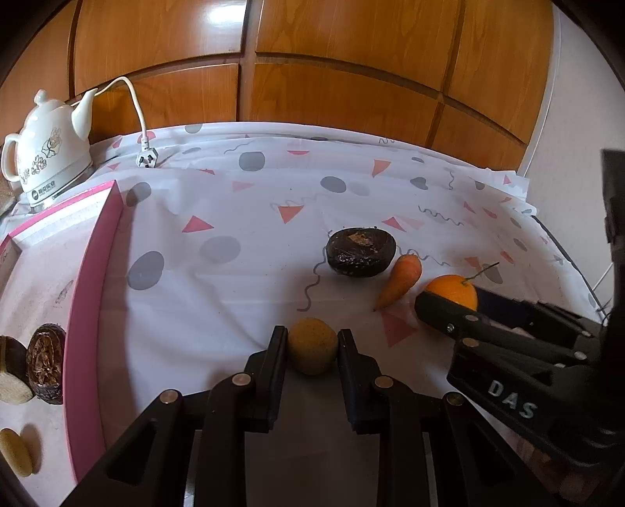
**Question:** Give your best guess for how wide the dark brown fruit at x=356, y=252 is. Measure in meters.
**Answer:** 0.046 m.

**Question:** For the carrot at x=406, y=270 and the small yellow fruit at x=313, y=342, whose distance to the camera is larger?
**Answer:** The carrot.

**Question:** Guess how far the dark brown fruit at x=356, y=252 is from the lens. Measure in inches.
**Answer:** 5.7 in.

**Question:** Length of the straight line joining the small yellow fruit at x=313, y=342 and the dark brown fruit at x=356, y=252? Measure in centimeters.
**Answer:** 6.7 cm.

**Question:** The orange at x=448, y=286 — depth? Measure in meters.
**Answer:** 0.126 m.

